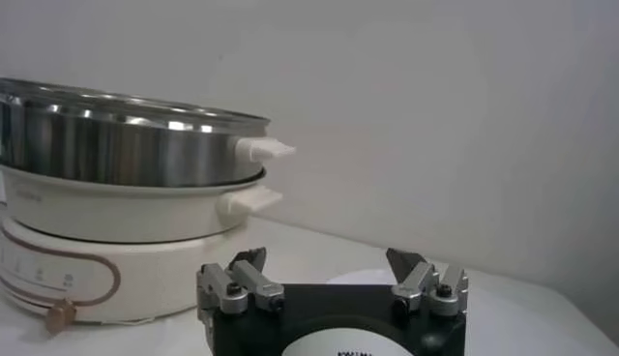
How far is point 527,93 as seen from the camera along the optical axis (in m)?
0.54

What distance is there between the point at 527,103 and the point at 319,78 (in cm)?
37.1

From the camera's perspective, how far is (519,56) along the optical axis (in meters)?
0.54

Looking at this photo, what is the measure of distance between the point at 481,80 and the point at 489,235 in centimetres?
28.1

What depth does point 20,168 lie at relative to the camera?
0.926ft

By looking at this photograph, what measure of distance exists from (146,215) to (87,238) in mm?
56

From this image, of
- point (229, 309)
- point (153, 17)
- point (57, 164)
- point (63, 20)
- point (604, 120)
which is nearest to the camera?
point (229, 309)

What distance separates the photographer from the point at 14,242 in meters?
0.30

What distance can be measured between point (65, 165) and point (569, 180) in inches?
27.81

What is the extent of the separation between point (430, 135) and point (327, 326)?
52.5 cm

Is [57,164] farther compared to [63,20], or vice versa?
[63,20]

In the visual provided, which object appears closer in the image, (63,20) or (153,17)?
(153,17)

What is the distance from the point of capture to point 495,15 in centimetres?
53.6

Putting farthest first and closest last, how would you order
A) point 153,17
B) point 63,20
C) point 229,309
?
point 63,20 → point 153,17 → point 229,309

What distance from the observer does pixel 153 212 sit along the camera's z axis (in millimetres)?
308

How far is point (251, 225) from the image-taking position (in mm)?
650

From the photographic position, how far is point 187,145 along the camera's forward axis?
0.996 feet

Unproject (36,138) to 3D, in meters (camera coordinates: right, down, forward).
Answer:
(-0.240, -0.037, 0.275)

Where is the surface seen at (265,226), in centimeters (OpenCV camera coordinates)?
(-9.8, 9.3, 66.2)

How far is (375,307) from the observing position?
0.495 ft

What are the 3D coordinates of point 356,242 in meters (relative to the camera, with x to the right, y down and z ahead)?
(0.088, 0.123, 0.651)

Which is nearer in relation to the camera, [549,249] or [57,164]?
[57,164]

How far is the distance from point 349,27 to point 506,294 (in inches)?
21.35
